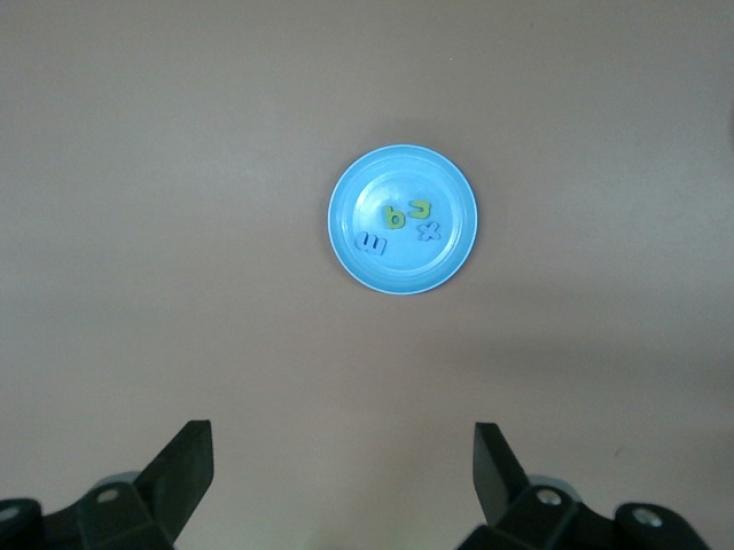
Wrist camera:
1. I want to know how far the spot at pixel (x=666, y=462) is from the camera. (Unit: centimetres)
63 cm.
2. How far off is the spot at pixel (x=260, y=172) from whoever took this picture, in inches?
Looks like 24 in.
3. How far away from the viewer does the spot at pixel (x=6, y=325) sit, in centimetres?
It's roughly 68 cm from the lens.
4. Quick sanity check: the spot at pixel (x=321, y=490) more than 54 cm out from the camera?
yes
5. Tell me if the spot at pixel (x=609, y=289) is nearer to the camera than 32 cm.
no
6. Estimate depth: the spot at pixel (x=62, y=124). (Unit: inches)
Looks like 25 in.
